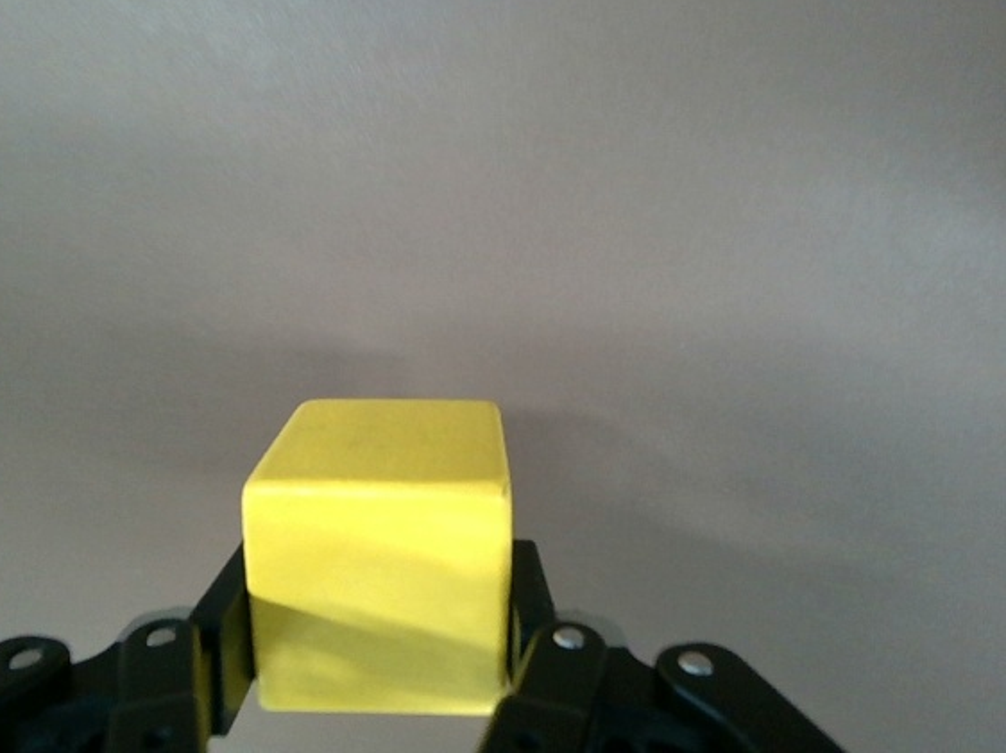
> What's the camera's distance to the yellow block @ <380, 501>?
12.1 centimeters
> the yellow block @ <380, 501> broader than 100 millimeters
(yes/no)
no
